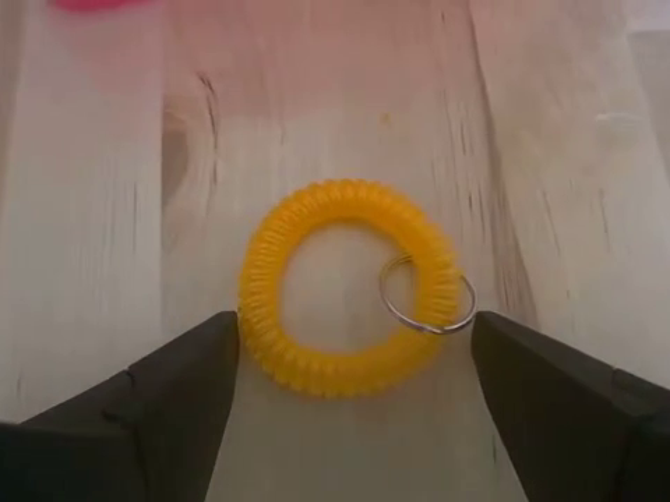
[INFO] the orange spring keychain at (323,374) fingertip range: 1.4 centimetres.
